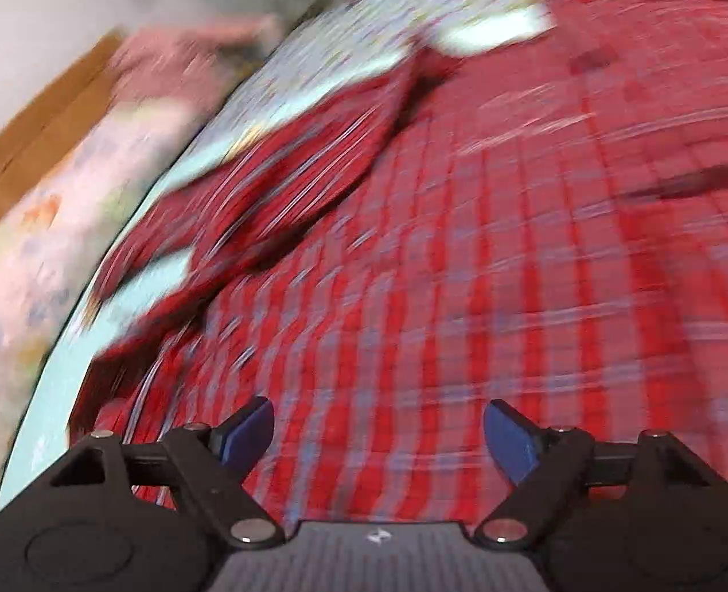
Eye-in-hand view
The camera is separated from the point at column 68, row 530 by 45 mm.
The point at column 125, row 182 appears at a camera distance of 776 mm.
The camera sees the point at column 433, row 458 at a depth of 172 mm.
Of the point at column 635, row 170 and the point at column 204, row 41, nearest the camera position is the point at column 635, row 170.
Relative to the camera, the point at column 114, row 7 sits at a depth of 1320 mm.
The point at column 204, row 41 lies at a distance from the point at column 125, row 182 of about 511 mm.
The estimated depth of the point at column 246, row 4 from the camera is 1808 mm.
